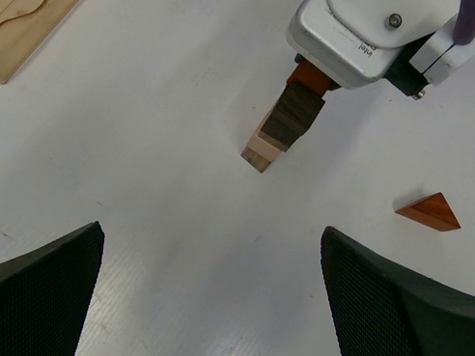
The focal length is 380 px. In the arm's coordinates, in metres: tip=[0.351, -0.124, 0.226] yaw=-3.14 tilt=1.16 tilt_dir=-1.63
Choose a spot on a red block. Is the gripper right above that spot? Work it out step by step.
Red block: at (307, 76)
Going straight down, the gripper lands at: (185, 267)
Offset right in the picture ≈ 0.081 m
Offset up in the picture ≈ 0.136 m
Picture right, in the arm's axes = (cos(yaw), sin(yaw)) = (cos(-3.14), sin(-3.14)) = (-1.000, -0.002)
Picture up, in the arm's axes = (-sin(yaw), cos(yaw)) = (0.002, -1.000)
Move = offset right · picture right + offset up · picture up = 0.081 · (-1.000, -0.002) + 0.136 · (0.002, -1.000) = (-0.081, -0.136) m
Goal = tip + move = (0.351, -0.124) + (-0.081, -0.136) = (0.270, -0.260) m
Length of the move = √((-0.081)² + (-0.136)²) = 0.158 m
Lined up (within 0.02 m)? 0.158 ≥ 0.02, so no
